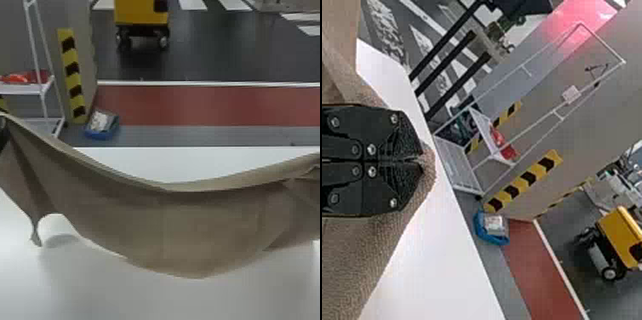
depth separation the point at (397, 267) to the point at (519, 80) (meters) = 2.15
less depth (the point at (566, 20) vs the point at (398, 99)) = point at (398, 99)
the point at (453, 114) observed depth (meters) = 3.15
Distance (the point at (397, 267), the point at (641, 251)) (meters) = 3.67
